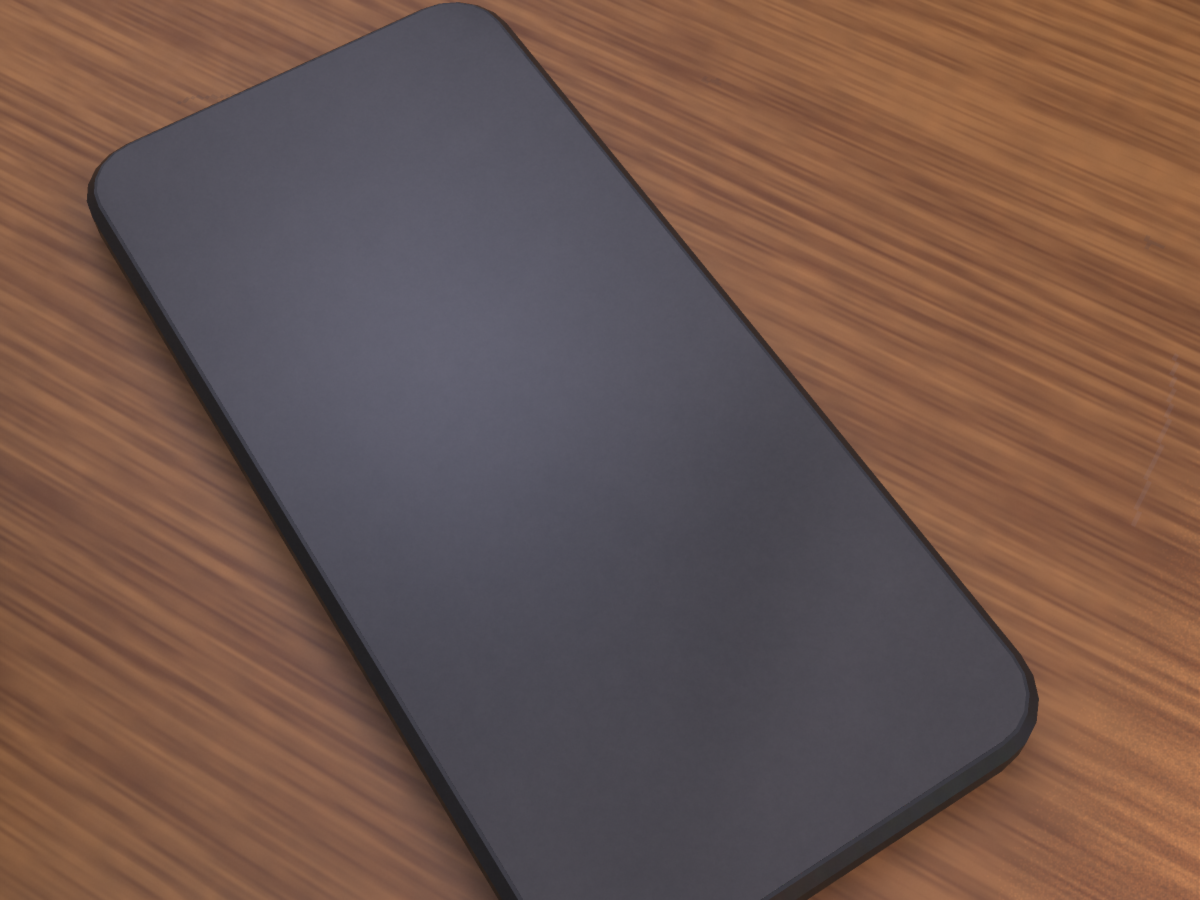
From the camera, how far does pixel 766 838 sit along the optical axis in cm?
20.4

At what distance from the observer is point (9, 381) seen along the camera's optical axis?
0.812 feet

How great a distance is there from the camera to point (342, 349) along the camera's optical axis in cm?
24.0

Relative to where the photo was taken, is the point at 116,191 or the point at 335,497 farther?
the point at 116,191

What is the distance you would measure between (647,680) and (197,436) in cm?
7.7

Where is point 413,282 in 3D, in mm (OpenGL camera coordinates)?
(-28, 25, -246)

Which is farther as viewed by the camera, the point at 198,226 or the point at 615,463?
the point at 198,226

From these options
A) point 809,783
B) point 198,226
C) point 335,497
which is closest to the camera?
point 809,783

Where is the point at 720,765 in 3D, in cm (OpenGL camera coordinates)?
(1.5, -4.0, -20.9)

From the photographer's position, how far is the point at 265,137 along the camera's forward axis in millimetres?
260

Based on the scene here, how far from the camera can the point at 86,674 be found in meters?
0.224

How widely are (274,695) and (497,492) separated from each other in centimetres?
4.0

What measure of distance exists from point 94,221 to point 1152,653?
167mm

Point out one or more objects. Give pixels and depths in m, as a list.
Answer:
- phone (555, 481): 0.229 m

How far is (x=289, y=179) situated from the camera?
0.838 ft

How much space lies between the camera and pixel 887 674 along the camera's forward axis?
215 mm

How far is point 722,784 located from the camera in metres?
0.208

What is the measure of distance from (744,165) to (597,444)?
0.061 meters
